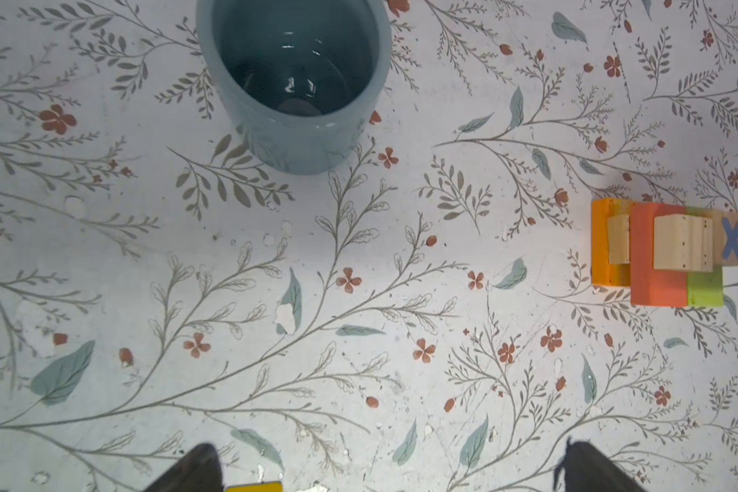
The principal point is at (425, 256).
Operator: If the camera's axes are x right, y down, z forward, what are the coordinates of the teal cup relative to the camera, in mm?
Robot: [-52, -112, 183]
